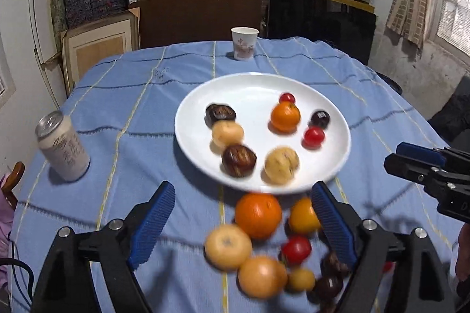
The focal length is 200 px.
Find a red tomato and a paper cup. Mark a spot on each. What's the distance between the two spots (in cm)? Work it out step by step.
Red tomato: at (296, 249), depth ≈ 15.8 cm
Paper cup: at (243, 42), depth ≈ 48.0 cm
Offset across the image ≈ 34.4 cm
Depth offset = 48.0 − 15.8 = 32.2 cm
Distance = √(offset across the image² + depth offset²) = √(34.4² + 32.2²) = 47.1 cm
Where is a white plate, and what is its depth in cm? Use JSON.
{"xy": [255, 83], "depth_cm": 37.2}
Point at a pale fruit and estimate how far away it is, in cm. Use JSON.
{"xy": [228, 246], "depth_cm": 15.3}
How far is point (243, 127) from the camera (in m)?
0.304
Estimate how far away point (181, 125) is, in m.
0.262
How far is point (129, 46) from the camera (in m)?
1.061
